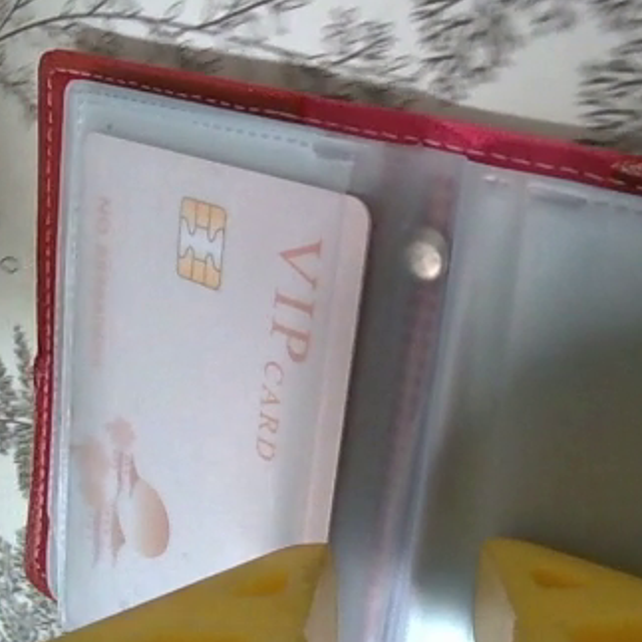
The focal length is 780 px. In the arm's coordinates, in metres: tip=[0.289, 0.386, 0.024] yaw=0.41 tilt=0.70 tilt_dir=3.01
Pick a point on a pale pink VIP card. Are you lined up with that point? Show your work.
Pale pink VIP card: at (207, 372)
Where the gripper would land, going straight down: (442, 556)
Error right in the picture ≈ -0.041 m
Error up in the picture ≈ 0.020 m
Picture right, in the arm's axes = (cos(yaw), sin(yaw)) = (cos(0.41), sin(0.41)) = (0.917, 0.399)
Picture up, in the arm's axes = (-sin(yaw), cos(yaw)) = (-0.399, 0.917)
Move = error right × picture right + error up × picture up = -0.041 × (0.917, 0.399) + 0.020 × (-0.399, 0.917) = (-0.046, 0.002) m
Goal = tip + move = (0.289, 0.386) + (-0.046, 0.002) = (0.243, 0.388) m
Distance to move = √((-0.046)² + 0.002²) = 0.046 m
Lined up (within 0.02 m)? 0.046 ≥ 0.02, so no
